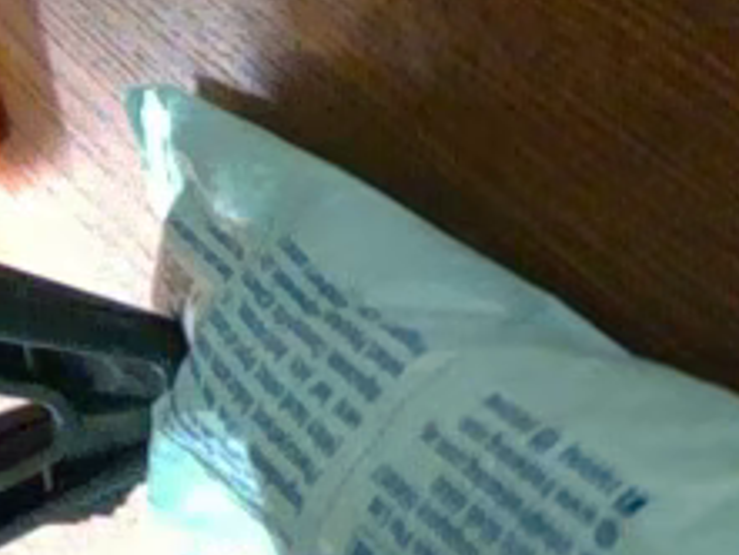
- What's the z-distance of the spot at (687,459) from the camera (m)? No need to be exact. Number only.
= 0.08
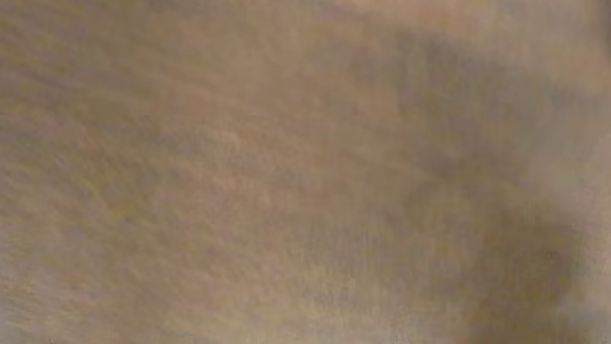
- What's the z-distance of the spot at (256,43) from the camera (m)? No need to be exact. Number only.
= 0.32
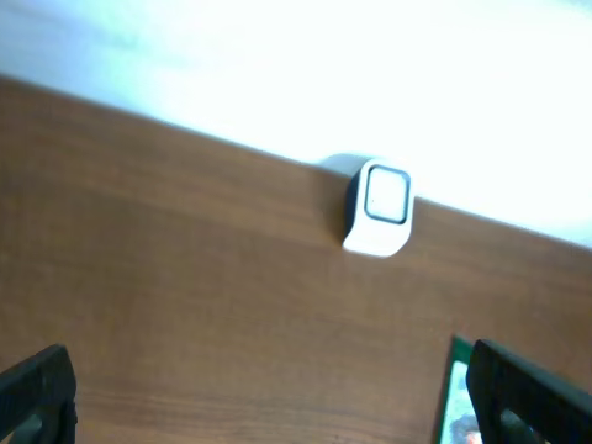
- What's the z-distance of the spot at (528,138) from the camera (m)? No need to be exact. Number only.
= 0.59
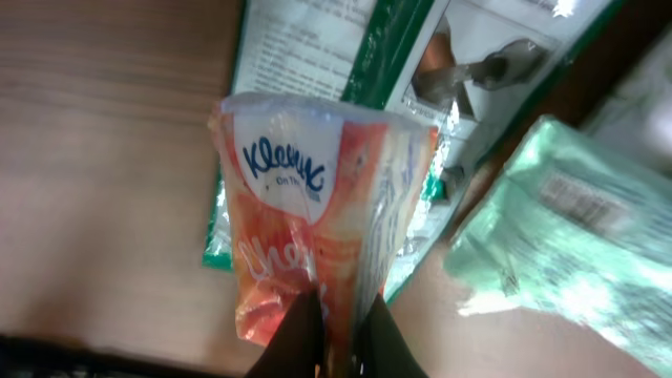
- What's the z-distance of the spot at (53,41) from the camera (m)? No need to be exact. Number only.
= 0.18
